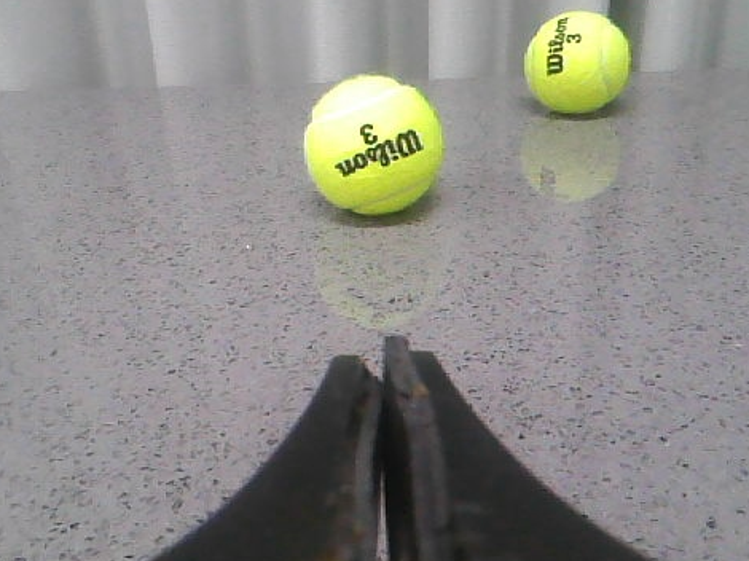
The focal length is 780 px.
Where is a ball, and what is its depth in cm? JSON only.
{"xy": [577, 54], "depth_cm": 50.0}
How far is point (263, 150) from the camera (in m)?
0.498
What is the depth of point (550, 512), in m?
0.076
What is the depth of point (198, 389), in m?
0.264
